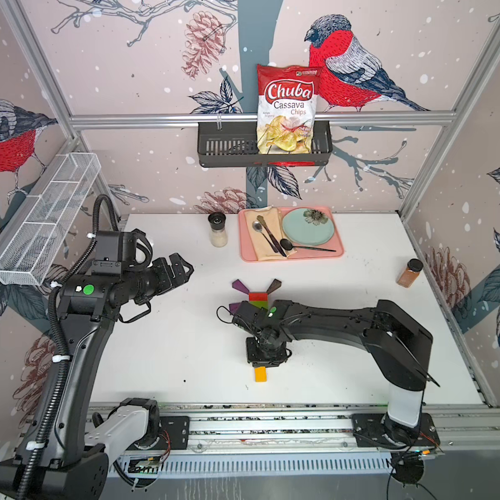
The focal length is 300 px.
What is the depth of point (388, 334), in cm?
54.5
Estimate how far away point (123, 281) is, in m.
0.505
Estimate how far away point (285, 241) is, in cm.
112.2
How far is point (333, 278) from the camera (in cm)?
101.7
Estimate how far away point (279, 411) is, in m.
0.801
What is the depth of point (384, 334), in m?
0.471
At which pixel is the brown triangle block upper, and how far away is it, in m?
(276, 283), 0.993 m
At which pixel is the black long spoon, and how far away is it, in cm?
(286, 243), 110.8 cm
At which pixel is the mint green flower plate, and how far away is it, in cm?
(299, 226), 116.6 cm
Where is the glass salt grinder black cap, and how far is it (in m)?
(219, 238), 1.091 m
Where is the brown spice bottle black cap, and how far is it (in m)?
(406, 278), 0.976 m
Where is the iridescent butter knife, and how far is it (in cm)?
(281, 251), 110.3 cm
